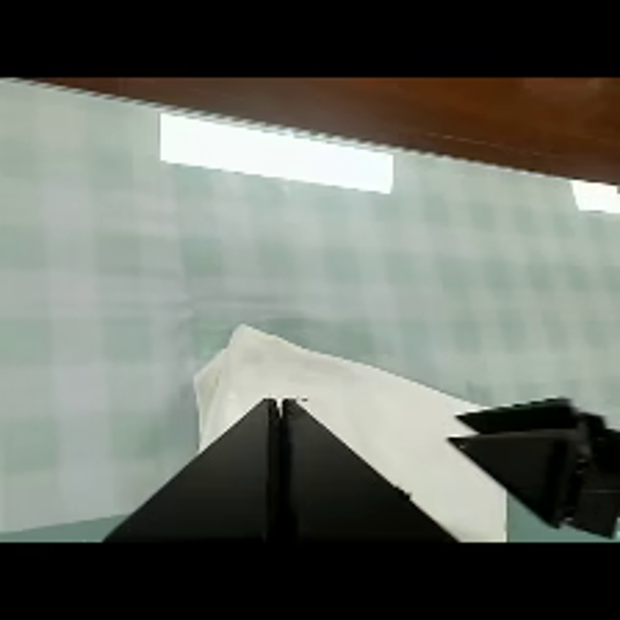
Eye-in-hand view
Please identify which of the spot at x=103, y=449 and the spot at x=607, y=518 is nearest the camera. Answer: the spot at x=607, y=518
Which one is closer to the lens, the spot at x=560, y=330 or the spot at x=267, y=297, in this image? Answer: the spot at x=267, y=297
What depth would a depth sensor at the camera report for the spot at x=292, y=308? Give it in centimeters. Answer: 62.6 centimeters
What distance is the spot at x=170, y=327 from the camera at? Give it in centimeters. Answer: 55.7 centimeters
